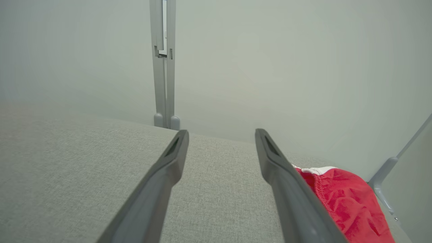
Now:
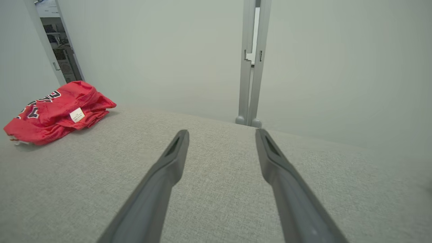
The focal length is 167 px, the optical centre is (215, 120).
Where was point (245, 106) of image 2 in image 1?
[162, 103]
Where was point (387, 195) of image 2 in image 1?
[234, 187]
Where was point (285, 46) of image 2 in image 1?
[193, 46]
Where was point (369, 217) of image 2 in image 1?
[207, 209]
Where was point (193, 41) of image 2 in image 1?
[99, 31]
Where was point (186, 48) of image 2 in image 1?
[92, 39]
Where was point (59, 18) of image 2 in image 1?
out of view
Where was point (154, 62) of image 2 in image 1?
[55, 51]
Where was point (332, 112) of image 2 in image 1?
[237, 110]
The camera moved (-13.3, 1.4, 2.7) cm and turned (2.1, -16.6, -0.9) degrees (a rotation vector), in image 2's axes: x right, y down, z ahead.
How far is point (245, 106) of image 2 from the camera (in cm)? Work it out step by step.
Same point in image 1: (162, 103)
Lens distortion: small
With the camera's turn undone = (162, 103) rotated by (-2.1, 16.6, 0.9) degrees = (212, 109)
Parallax in x = 212 - 245 = -33 px
Pixels from centre = 212 - 215 = -3 px
Depth = (focal length * move right - pixels from centre * move ahead) / parallax = (167 * (-13.3) - (-3) * 2.7) / (-33) = (-2221.1 - (-8.1)) / (-33) = -2213 / (-33) = 67.1 cm
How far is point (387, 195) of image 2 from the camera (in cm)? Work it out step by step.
Same point in image 1: (234, 187)
Lens distortion: too large to triangulate
Estimated depth: about 21.6 cm
